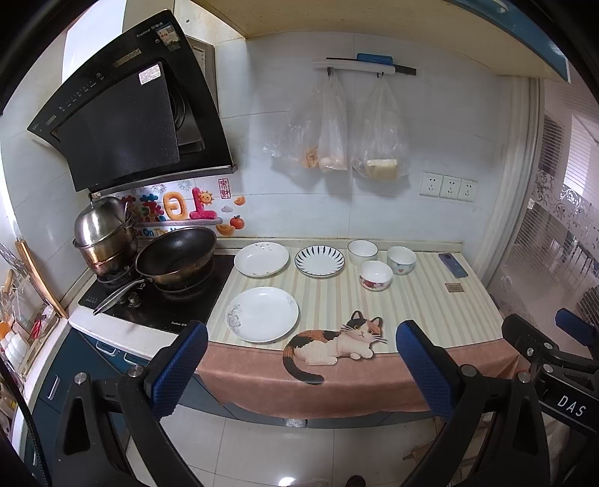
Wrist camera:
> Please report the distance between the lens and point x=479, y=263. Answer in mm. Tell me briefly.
The z-distance from the camera to point x=479, y=263 is 789 mm.
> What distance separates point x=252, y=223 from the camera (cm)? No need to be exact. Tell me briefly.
The camera sees point x=252, y=223 at a depth of 93 cm.
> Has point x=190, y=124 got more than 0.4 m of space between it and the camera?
yes
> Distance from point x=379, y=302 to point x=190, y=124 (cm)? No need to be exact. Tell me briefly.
The distance from point x=190, y=124 to point x=379, y=302 is 84 cm.
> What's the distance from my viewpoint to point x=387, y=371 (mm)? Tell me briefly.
Measured from the camera, point x=387, y=371 is 502 mm away.
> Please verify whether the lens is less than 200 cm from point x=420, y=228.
yes
